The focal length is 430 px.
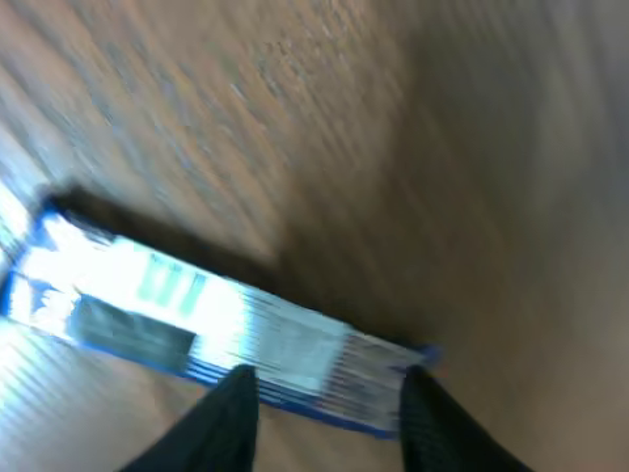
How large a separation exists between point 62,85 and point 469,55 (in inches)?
5.29

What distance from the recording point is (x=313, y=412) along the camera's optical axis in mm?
137

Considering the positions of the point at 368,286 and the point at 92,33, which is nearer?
the point at 92,33

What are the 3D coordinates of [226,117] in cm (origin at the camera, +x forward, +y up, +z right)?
(13.5, 3.7, -2.8)

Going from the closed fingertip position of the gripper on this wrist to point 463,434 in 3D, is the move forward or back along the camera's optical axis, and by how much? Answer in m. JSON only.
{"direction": "back", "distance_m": 0.032}

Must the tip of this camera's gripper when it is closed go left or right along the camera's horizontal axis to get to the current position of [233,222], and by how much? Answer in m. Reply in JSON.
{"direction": "left", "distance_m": 0.028}

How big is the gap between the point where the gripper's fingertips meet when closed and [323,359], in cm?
4.1

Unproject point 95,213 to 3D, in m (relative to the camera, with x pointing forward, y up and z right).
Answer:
(0.129, 0.007, -0.066)

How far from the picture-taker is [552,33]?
161mm

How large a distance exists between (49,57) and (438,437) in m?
0.135

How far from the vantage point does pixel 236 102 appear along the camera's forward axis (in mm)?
135

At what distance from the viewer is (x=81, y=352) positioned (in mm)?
134

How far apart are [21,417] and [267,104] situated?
12.4 centimetres

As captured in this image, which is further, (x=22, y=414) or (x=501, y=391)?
(x=501, y=391)

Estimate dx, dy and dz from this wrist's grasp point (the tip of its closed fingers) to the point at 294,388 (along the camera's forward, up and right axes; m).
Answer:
(0.039, -0.014, -0.008)

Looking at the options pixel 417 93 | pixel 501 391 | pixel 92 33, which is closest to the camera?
pixel 92 33

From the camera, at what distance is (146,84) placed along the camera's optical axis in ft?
0.418

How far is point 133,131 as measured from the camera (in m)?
0.128

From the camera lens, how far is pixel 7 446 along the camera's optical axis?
5.19 inches

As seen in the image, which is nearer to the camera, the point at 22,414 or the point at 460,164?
the point at 22,414

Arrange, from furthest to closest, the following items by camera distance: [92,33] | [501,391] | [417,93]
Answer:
[501,391]
[417,93]
[92,33]

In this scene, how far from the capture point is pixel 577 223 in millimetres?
178

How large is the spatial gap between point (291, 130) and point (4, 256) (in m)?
0.093

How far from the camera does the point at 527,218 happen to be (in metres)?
0.171

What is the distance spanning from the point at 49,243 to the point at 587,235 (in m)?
0.200

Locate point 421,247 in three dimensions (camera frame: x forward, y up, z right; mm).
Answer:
(160, -4, 40)

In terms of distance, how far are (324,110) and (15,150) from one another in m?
0.092
